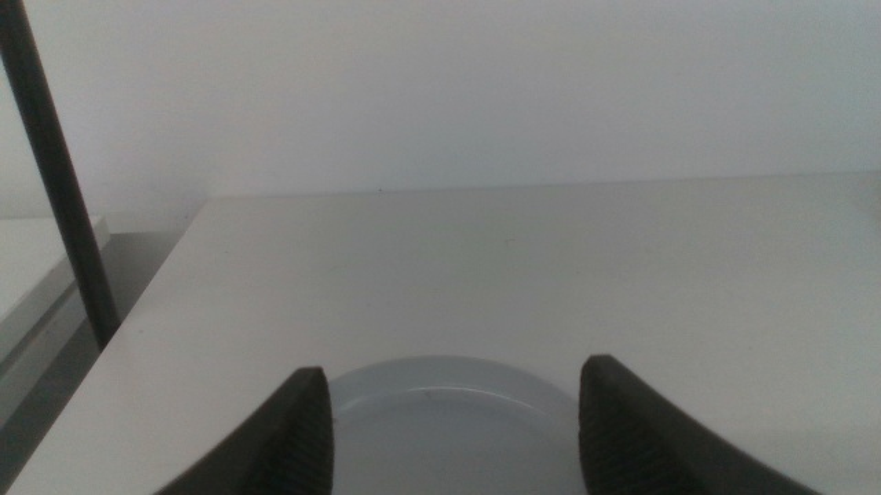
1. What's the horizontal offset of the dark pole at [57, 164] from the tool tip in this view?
Left by 24.4 centimetres
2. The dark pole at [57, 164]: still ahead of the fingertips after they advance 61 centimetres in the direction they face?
No
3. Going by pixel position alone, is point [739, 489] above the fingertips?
No
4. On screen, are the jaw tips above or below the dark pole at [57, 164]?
Below
